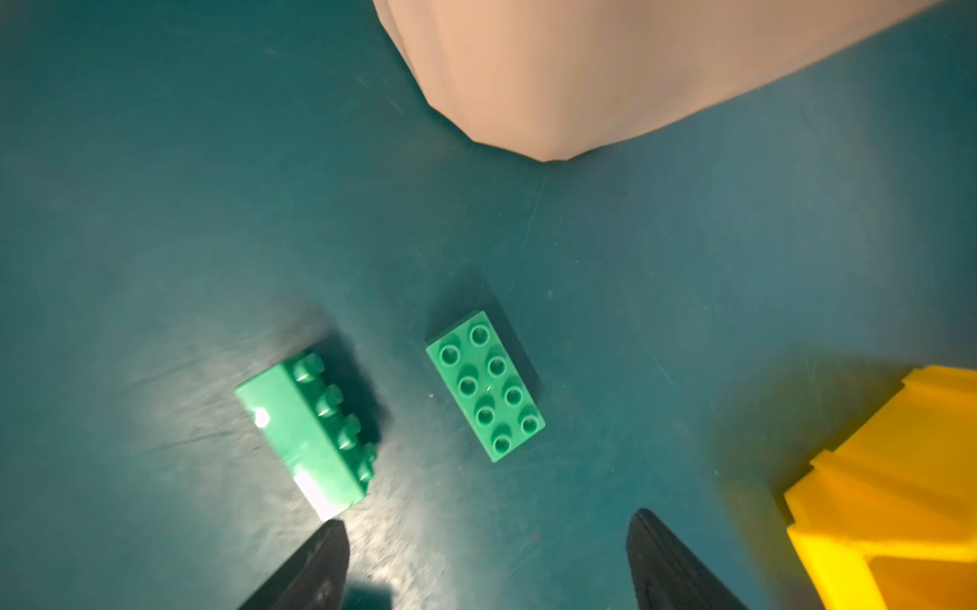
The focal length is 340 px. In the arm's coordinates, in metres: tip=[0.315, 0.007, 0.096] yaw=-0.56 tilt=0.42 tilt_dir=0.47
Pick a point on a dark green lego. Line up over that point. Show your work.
Dark green lego: at (469, 357)
Spot straight below the gripper: (442, 407)
Offset right in the image ≈ 0.010 m
Offset up in the image ≈ 0.029 m
Image right, in the arm's axes = (cos(yaw), sin(yaw)) = (cos(-0.56), sin(-0.56)) = (0.847, -0.531)
Image up, in the arm's axes = (-sin(yaw), cos(yaw)) = (0.531, 0.847)
Move = offset right × image right + offset up × image up = 0.010 × (0.847, -0.531) + 0.029 × (0.531, 0.847) = (0.024, 0.019) m
Target = tip + move = (0.315, 0.007) + (0.024, 0.019) = (0.339, 0.026) m
Length of the move = √(0.024² + 0.019²) = 0.031 m
Lined up to begin with (within 0.02 m)? 0.031 ≥ 0.02, so no
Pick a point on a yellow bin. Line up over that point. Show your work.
Yellow bin: at (883, 507)
Spot straight below the gripper: (442, 407)
Offset right in the image ≈ 0.241 m
Offset up in the image ≈ -0.055 m
Image right, in the arm's axes = (cos(yaw), sin(yaw)) = (cos(-0.56), sin(-0.56)) = (0.847, -0.531)
Image up, in the arm's axes = (-sin(yaw), cos(yaw)) = (0.531, 0.847)
Move = offset right × image right + offset up × image up = 0.241 × (0.847, -0.531) + (-0.055) × (0.531, 0.847) = (0.175, -0.175) m
Target = tip + move = (0.315, 0.007) + (0.175, -0.175) = (0.490, -0.168) m
Length of the move = √(0.175² + (-0.175)²) = 0.247 m
Lined up to begin with (within 0.02 m)? 0.247 ≥ 0.02, so no
